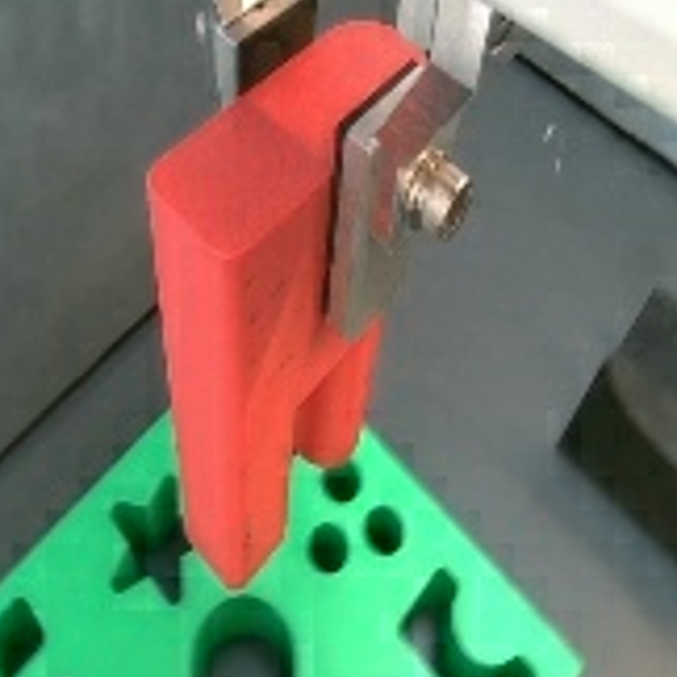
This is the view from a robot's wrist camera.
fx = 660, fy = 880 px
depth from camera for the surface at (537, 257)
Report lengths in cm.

Its depth is about 51.7 cm.

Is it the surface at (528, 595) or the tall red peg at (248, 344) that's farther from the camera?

The surface at (528, 595) is further away.

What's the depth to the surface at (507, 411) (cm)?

Somewhere near 45.3 cm.

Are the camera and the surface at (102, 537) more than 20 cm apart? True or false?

True.

